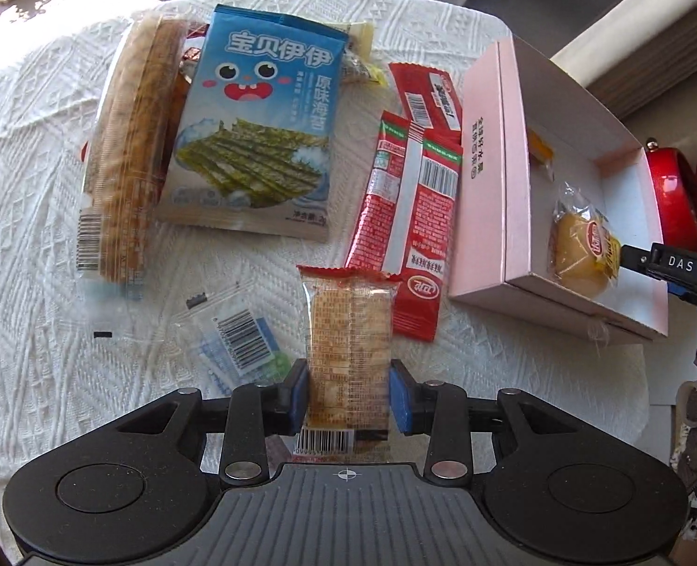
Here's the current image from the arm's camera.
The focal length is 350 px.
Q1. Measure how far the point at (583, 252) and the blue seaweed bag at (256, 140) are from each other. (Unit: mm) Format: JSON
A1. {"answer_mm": 240}

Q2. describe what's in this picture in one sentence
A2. A black gripper holds a small clear-wrapped biscuit pack over a white textured cloth with other packaged snacks and an open pink box on it.

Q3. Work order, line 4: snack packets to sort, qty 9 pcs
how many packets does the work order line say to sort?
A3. It says to sort 9 pcs.

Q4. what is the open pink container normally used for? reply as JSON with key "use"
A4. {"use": "holding or storing items"}

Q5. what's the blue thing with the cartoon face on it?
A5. It's a bag of seaweed snack.

